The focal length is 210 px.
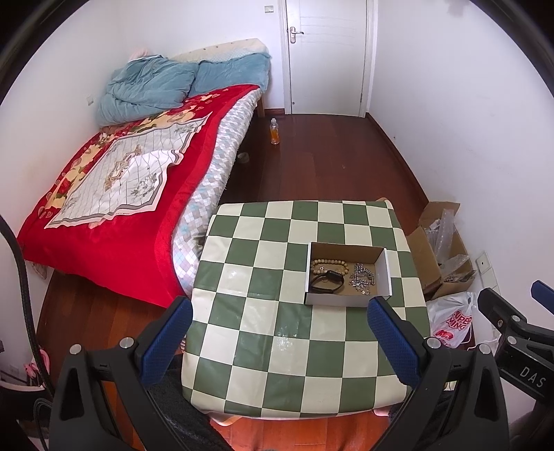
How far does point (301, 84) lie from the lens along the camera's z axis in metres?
1.860

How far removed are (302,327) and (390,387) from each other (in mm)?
249

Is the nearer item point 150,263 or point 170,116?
point 150,263

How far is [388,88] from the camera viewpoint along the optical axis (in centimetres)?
141.6

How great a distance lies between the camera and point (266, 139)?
70.82 inches

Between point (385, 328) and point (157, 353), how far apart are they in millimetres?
105

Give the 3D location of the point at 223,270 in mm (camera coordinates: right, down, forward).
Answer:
(-140, 89, 522)

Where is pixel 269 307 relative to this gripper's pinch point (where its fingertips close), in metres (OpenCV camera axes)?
(-0.019, 0.126, 0.330)

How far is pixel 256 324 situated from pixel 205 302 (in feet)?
0.448

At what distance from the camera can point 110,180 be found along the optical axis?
2.646ft

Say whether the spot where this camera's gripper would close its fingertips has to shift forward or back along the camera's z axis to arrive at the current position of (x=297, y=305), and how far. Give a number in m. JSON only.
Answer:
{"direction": "forward", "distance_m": 0.330}

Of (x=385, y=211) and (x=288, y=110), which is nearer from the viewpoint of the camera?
(x=385, y=211)

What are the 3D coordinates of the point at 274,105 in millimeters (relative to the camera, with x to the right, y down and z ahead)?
(-45, -1481, 2110)

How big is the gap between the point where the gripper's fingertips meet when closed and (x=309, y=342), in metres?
0.342

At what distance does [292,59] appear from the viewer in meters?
1.624

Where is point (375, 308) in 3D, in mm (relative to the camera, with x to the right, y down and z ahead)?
(52, 39, 102)

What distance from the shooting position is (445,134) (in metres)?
0.843

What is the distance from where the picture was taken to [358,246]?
1.509 feet

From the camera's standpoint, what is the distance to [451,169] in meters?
0.856

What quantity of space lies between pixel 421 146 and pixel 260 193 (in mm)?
1181

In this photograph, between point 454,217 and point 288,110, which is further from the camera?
point 288,110

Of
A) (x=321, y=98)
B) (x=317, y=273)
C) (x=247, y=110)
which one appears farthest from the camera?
(x=321, y=98)

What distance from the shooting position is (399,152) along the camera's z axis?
149.8cm

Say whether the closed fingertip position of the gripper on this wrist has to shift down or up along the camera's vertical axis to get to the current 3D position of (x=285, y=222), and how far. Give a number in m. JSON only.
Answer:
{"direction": "up", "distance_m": 0.073}

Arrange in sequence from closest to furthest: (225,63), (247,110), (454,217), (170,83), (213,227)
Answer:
(213,227) → (454,217) → (247,110) → (170,83) → (225,63)

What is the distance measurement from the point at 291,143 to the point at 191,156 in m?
1.163

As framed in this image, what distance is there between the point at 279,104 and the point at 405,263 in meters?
2.255
